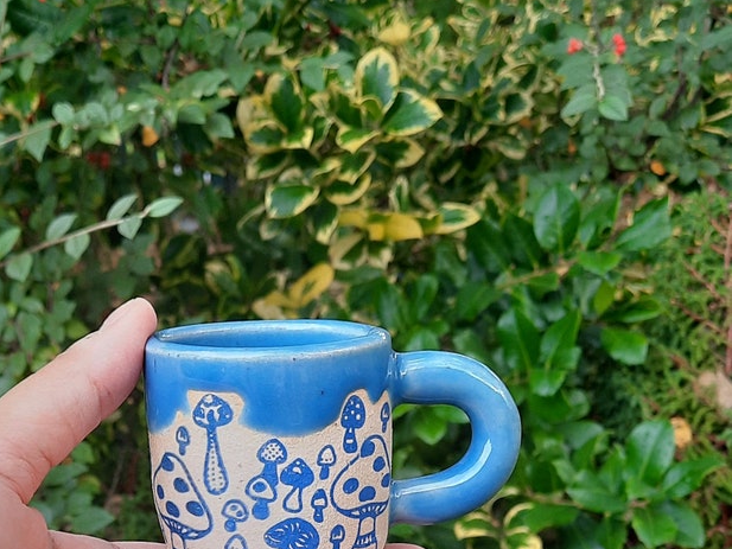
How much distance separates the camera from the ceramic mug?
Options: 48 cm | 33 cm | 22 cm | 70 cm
33 cm
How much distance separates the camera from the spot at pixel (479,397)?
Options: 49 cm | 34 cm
34 cm
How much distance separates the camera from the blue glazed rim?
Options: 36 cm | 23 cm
36 cm
